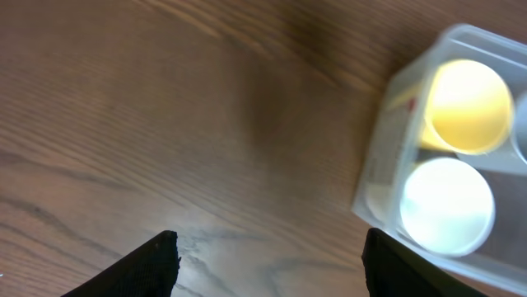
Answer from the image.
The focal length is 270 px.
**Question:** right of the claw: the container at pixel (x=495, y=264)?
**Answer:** Yes

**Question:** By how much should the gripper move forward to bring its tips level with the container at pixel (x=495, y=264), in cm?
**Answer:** 15.0 centimetres

